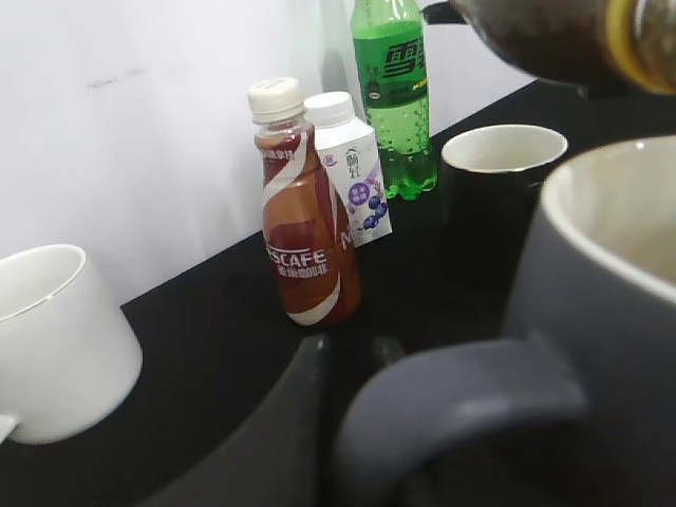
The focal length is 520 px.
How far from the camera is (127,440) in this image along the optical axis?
29.5 cm

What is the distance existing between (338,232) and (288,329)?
77 millimetres

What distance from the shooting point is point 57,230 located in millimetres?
381

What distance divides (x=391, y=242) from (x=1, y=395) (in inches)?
11.20

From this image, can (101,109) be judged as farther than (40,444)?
Yes

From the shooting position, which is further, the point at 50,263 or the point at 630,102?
the point at 630,102

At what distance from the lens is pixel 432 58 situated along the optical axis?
1.987ft

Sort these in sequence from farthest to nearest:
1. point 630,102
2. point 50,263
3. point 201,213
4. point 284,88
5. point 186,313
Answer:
point 630,102 > point 201,213 > point 186,313 > point 50,263 > point 284,88

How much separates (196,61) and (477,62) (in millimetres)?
388

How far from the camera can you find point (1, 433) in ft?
0.932

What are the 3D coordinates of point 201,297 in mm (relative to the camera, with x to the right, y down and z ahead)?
(-108, 48, 411)

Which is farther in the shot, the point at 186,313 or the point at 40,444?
the point at 186,313

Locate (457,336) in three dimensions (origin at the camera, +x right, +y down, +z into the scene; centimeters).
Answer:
(7.4, 6.2, 32.1)

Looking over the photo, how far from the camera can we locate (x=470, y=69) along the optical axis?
657mm

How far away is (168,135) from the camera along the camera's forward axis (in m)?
0.418

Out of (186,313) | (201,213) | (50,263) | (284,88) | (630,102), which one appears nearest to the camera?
(284,88)

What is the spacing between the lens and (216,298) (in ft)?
1.331

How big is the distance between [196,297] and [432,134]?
36.3 centimetres

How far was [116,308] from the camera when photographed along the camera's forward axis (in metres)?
0.335

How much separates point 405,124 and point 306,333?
0.223 meters

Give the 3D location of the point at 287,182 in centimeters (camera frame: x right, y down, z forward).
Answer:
(-3.1, -3.3, 31.5)

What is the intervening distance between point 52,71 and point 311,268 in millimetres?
221

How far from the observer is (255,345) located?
1.135 ft
